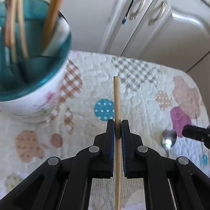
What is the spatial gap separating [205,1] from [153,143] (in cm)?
47.2

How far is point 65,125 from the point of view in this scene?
7.99 inches

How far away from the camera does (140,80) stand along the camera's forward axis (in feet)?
0.925

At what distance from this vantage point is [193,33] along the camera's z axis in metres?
0.393

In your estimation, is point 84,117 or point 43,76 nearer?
point 43,76

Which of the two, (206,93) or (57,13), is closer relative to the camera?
(57,13)

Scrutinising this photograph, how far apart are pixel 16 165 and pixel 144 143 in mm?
219

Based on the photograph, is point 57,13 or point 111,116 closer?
point 57,13

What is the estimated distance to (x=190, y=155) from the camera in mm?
240

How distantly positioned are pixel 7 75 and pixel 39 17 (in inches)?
3.30

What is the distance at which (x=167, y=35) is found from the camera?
41.8 centimetres

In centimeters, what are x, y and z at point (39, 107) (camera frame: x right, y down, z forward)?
(-7.0, 0.4, 13.1)

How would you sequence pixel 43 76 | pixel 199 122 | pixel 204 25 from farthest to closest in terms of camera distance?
pixel 204 25 > pixel 199 122 > pixel 43 76

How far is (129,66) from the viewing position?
28.8cm

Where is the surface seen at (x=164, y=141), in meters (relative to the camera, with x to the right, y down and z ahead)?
(0.117, 0.075, 0.239)

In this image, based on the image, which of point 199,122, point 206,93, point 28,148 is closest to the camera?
point 28,148

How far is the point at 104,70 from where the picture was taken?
0.265 metres

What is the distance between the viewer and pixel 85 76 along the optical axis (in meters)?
0.247

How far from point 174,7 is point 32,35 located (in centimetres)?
42.0

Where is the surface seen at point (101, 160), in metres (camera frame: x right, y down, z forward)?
(-0.002, 0.033, 0.074)

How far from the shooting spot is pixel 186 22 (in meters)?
0.348

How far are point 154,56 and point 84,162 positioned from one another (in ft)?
1.920

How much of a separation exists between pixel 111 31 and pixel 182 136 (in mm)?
388
